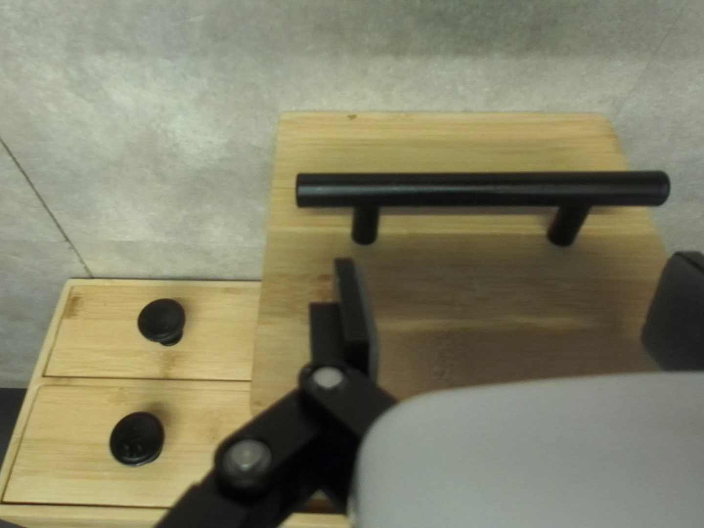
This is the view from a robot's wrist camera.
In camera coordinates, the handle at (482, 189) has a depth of 0.197 m.
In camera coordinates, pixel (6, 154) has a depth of 0.276 m.
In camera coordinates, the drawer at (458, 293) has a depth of 0.215 m.
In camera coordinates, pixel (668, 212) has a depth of 0.327 m.
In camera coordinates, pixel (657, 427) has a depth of 0.077 m.
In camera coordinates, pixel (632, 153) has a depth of 0.286 m.
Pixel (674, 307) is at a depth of 0.148 m.
